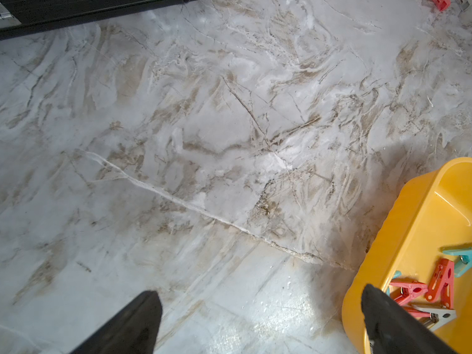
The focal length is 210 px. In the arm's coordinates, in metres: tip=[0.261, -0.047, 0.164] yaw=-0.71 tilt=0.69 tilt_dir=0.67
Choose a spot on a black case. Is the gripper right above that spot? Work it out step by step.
Black case: pixel (18, 9)
Spot straight below the gripper: (242, 255)
Offset right in the picture ≈ -0.230 m
Offset up in the picture ≈ 0.232 m
Picture right, in the arm's axes = (cos(yaw), sin(yaw)) = (cos(-0.71), sin(-0.71)) = (0.758, -0.652)
Picture up, in the arm's axes = (-sin(yaw), cos(yaw)) = (0.652, 0.758)
Move = offset right · picture right + offset up · picture up = -0.230 · (0.758, -0.652) + 0.232 · (0.652, 0.758) = (-0.023, 0.326) m
Target = tip + move = (0.261, -0.047) + (-0.023, 0.326) = (0.238, 0.279) m
Length of the move = √((-0.023)² + 0.326²) = 0.327 m
Lined up (within 0.02 m)? 0.327 ≥ 0.02, so no
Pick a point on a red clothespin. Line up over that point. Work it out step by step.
Red clothespin: pixel (442, 280)
Spot straight below the gripper: (242, 255)
Offset right in the picture ≈ 0.247 m
Offset up in the picture ≈ -0.033 m
Picture right, in the arm's axes = (cos(yaw), sin(yaw)) = (cos(-0.71), sin(-0.71)) = (0.758, -0.652)
Picture up, in the arm's axes = (-sin(yaw), cos(yaw)) = (0.652, 0.758)
Move = offset right · picture right + offset up · picture up = 0.247 · (0.758, -0.652) + (-0.033) · (0.652, 0.758) = (0.166, -0.186) m
Target = tip + move = (0.261, -0.047) + (0.166, -0.186) = (0.427, -0.233) m
Length of the move = √(0.166² + (-0.186)²) = 0.249 m
Lined up before moving (within 0.02 m)? 0.249 ≥ 0.02, so no
